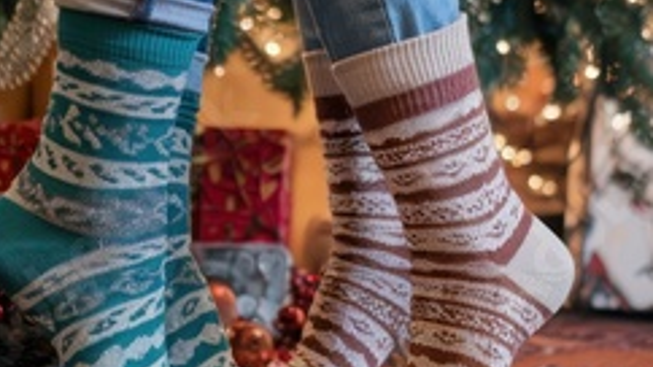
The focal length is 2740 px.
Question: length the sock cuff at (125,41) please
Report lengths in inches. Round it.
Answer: 3 in

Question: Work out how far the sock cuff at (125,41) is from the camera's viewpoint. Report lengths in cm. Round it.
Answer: 173 cm

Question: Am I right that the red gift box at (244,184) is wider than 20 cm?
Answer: Nope

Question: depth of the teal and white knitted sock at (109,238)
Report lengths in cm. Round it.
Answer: 176 cm

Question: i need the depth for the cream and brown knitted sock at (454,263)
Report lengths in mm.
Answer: 1831 mm

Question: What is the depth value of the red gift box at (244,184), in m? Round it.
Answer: 3.09 m

